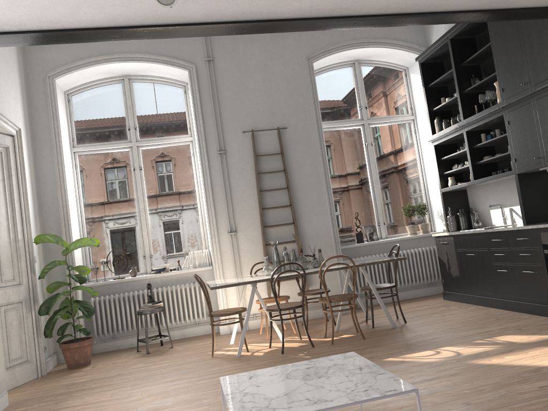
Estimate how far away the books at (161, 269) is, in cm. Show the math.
Edge pixels: (151, 269), (168, 269)
True size ≈ 24.7 cm
Apparent size = 168 − 151 = 17 px
Focal length ≈ 470 px
Distance = focal length × true size ÷ apparent size = 470 × 24.7 ÷ 17 = 682.9 cm
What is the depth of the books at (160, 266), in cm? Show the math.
Edge pixels: (151, 267), (170, 265)
True size ≈ 26.1 cm
Apparent size = √((170 − 151)² + (267 − 265)²) = 19 px
Distance = focal length × true size ÷ apparent size = 470 × 26.1 ÷ 19 = 645.6 cm
